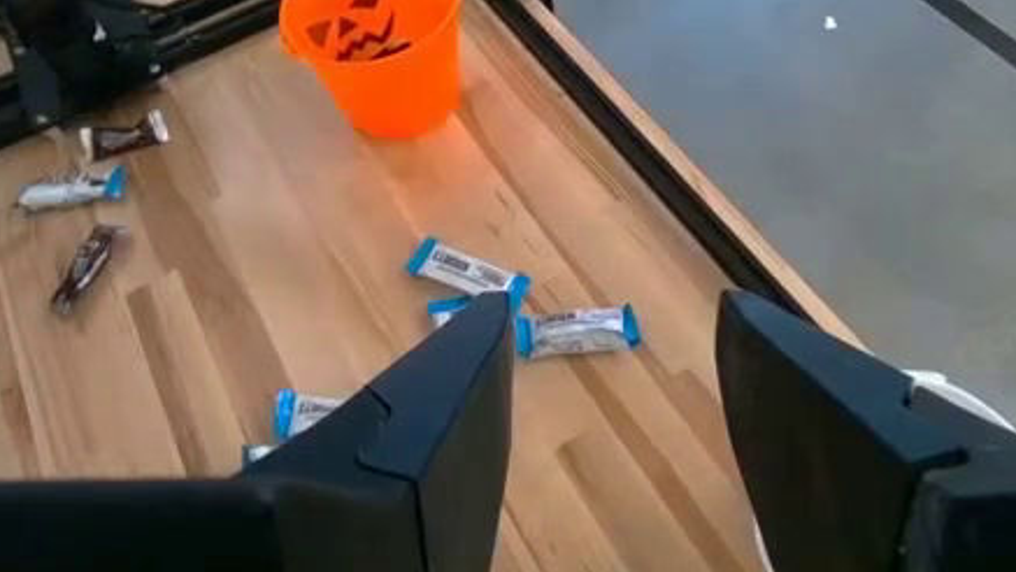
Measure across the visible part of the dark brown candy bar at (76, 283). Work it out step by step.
True span ≈ 7.8 cm
Edges: (60, 315), (107, 227)
Span in the image = √((107 - 60)² + (315 - 227)²) = 100 px
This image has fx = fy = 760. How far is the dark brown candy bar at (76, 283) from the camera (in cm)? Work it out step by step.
Distance = focal length · true span / span in the image = 760 · 7.8 / 100 = 59.3 cm
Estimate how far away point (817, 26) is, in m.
1.911
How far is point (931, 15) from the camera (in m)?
1.912
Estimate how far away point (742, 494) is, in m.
0.495
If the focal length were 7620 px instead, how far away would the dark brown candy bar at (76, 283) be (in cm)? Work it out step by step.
Distance = focal length · true span / span in the image = 7620 · 7.8 / 100 = 594.4 cm
